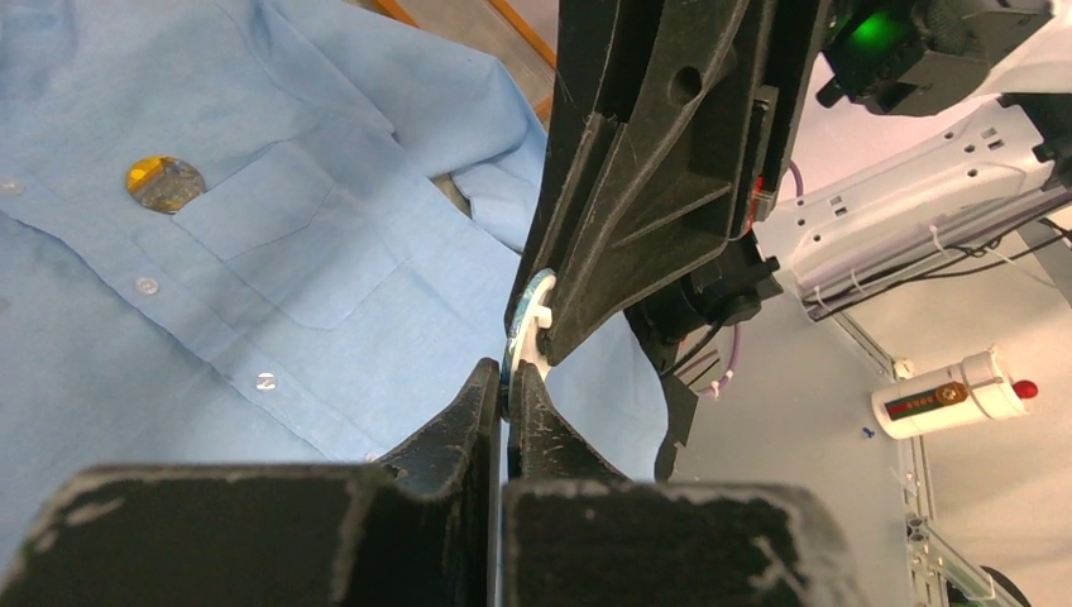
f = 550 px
shirt position in the image: x=253, y=278
the round gold-coloured disc real width: 0.043 m
